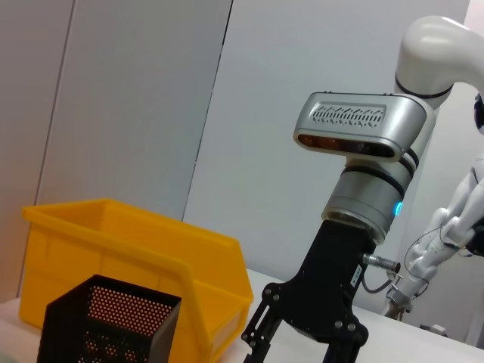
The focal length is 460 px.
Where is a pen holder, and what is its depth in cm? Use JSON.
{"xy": [106, 326], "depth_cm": 28.6}
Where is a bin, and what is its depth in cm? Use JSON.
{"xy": [136, 256], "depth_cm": 41.7}
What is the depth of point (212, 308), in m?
0.528
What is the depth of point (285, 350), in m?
0.562
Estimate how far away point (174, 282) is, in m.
0.408
